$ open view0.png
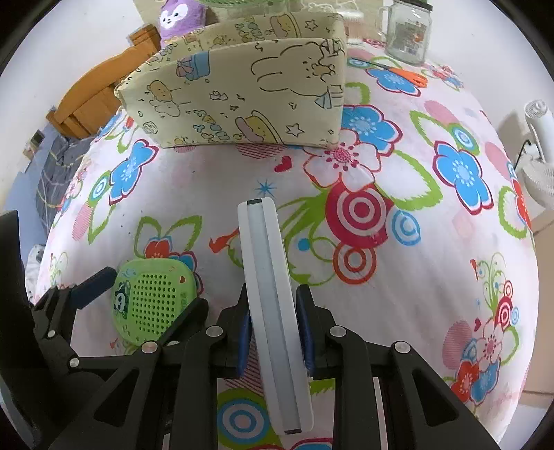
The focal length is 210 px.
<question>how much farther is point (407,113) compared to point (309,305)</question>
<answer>8.2 cm</answer>
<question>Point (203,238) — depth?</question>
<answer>15.6 cm</answer>
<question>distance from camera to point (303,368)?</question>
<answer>7.4 cm</answer>
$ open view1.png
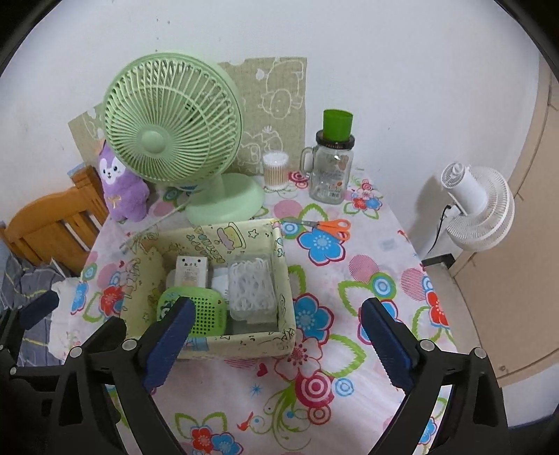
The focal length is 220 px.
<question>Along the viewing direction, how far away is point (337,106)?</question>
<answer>40.7 cm</answer>
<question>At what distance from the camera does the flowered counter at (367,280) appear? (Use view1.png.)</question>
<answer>31.7 cm</answer>
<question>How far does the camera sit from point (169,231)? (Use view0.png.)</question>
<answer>16.4 cm</answer>
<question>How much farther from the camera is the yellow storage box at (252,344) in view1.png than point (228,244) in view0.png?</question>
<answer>2.9 cm</answer>
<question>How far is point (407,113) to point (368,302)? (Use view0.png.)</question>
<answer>20.6 cm</answer>
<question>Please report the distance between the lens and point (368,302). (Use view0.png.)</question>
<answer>12.1 cm</answer>
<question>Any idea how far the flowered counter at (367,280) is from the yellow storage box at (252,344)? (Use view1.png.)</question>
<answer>21.7 cm</answer>
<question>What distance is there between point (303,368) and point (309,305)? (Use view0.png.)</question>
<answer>2.9 cm</answer>
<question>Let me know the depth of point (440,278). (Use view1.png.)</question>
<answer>107.0 cm</answer>
